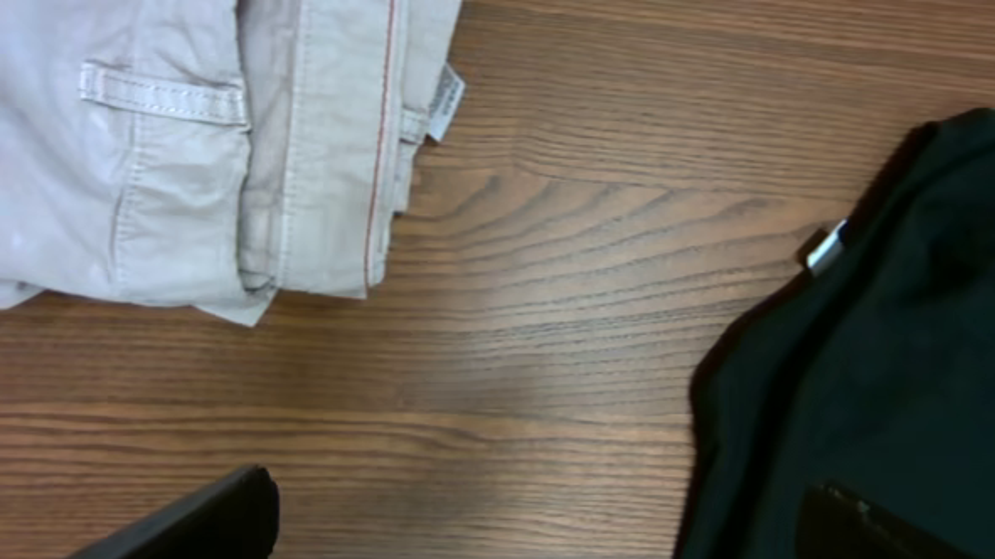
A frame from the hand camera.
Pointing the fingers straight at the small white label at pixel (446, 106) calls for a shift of 1.8 inches left and 1.6 inches up.
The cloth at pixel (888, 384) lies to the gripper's right.
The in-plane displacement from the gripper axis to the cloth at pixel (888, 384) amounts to 7.6 inches right and 3.9 inches down.
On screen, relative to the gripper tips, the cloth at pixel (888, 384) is higher.
